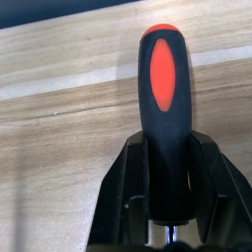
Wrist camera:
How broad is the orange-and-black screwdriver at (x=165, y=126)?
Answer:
roughly 2.3 centimetres
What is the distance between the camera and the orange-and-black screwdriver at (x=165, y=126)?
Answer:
roughly 9.0 centimetres
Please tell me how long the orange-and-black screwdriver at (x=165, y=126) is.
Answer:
roughly 9.3 centimetres
